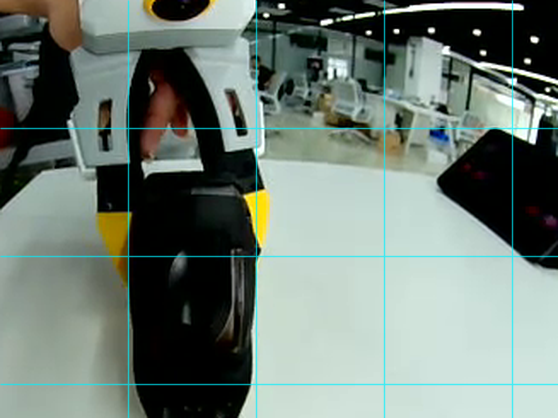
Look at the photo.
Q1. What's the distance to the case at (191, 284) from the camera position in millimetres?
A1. 111 millimeters

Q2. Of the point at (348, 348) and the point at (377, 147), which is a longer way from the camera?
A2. the point at (377, 147)

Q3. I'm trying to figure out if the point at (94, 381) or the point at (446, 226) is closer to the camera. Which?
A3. the point at (94, 381)

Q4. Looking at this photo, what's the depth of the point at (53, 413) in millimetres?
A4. 112 millimeters

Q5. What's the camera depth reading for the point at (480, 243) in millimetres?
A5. 347 millimeters

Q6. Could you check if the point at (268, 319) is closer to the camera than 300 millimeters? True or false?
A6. true

